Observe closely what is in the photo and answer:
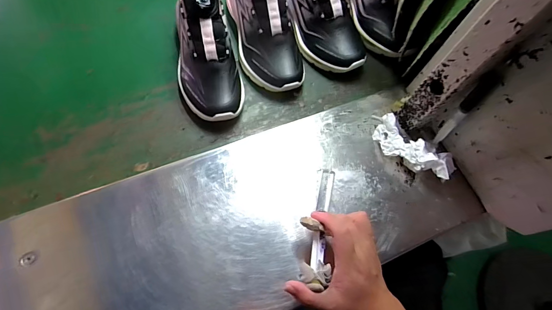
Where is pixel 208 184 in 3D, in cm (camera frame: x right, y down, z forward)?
(-9.2, 4.1, 42.2)

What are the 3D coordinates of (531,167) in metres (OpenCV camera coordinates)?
(0.296, 0.015, 0.363)

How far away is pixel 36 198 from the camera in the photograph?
0.42m

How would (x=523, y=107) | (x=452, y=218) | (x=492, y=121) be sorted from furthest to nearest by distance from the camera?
(x=452, y=218) → (x=492, y=121) → (x=523, y=107)

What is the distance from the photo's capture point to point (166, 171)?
41.7 cm

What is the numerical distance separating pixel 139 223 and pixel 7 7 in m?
0.45

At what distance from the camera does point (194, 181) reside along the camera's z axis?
42.0cm

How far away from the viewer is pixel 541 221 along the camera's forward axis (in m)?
0.38

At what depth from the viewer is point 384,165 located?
462 millimetres

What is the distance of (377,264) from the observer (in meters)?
0.37

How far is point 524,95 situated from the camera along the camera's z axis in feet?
1.12

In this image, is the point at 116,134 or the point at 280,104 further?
the point at 280,104

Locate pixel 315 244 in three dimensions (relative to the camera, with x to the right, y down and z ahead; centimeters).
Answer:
(4.5, 10.5, 36.0)

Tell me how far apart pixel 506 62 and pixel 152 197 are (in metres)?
0.44

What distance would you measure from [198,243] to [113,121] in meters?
0.23

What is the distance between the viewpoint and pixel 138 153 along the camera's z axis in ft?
1.51

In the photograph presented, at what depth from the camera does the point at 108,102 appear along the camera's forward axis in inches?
19.26

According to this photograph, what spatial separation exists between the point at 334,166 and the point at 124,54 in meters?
0.38

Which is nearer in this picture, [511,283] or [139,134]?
[139,134]

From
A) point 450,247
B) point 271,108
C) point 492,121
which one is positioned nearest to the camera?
point 492,121

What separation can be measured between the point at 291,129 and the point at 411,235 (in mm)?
224

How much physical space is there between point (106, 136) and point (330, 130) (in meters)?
0.33

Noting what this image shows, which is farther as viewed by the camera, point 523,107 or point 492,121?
point 492,121
